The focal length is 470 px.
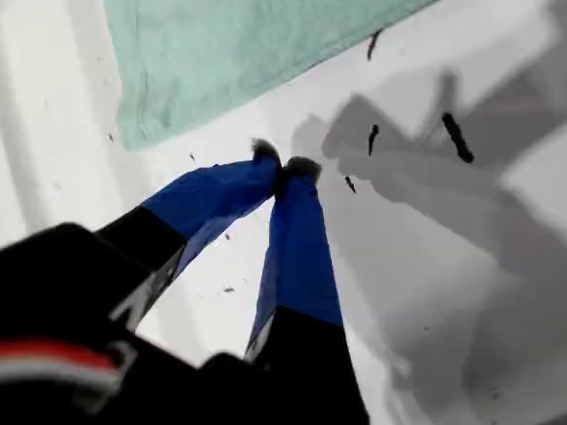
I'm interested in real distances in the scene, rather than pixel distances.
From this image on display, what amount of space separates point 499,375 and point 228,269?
0.119 m

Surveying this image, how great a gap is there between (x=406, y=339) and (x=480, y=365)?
25 millimetres

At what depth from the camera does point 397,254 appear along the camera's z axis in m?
0.169

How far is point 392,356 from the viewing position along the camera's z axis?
6.80 inches

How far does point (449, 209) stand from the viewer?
155 millimetres

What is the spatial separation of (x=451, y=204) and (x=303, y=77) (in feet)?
0.251

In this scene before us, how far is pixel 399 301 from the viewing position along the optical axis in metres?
0.169

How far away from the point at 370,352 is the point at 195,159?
120 millimetres

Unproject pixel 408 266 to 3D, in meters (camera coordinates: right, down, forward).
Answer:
(0.044, 0.019, 0.167)

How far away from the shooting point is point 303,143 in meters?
0.190

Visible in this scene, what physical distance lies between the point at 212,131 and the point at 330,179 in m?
0.068

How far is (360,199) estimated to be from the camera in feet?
0.579

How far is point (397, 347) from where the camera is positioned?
0.171m

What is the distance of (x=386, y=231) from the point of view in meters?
0.171

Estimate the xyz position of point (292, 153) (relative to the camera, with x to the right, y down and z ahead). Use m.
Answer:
(0.004, -0.024, 0.194)

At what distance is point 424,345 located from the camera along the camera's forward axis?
165mm

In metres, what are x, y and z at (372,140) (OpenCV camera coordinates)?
(0.032, -0.026, 0.172)

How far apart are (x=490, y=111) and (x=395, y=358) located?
0.090 metres
